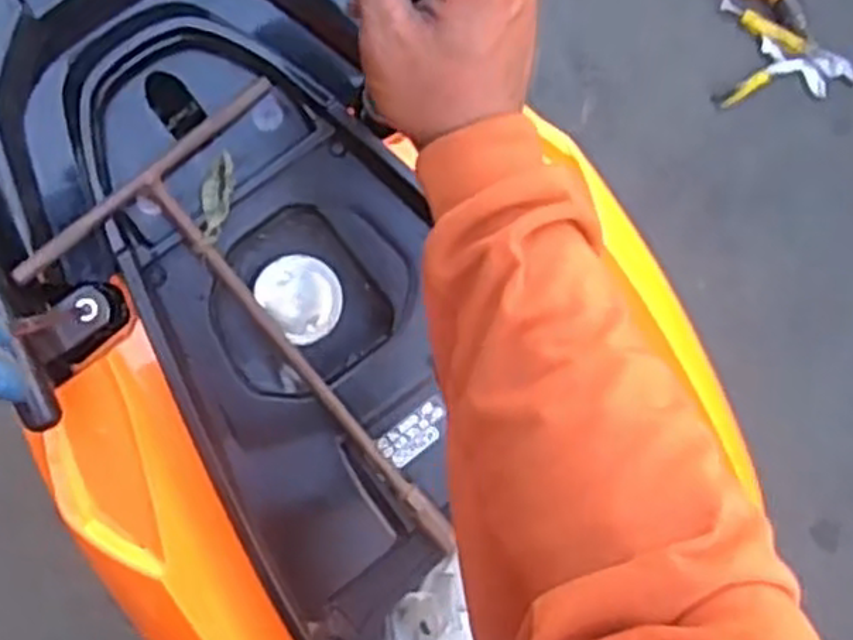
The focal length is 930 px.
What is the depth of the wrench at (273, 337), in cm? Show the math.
Opposite edges: (13, 270), (453, 552)
Actual size parallel to the image plane ≈ 31.6 cm
Size in the image = √((453 − 13)² + (552 − 270)²) = 523 px
Depth = focal length × actual size / size in the image = 930 × 31.6 / 523 = 56.2 cm
